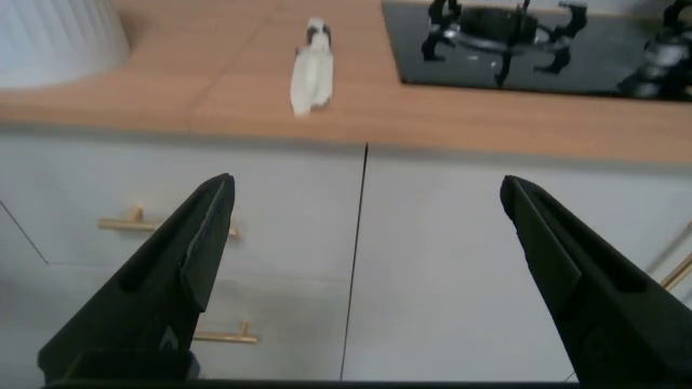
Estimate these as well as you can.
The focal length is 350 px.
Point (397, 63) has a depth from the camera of 41.3 cm.
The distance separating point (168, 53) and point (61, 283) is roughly 35.0 cm.
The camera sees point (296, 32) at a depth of 50.3 cm.
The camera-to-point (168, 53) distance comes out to 40.5 cm.
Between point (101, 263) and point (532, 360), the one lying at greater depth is point (532, 360).
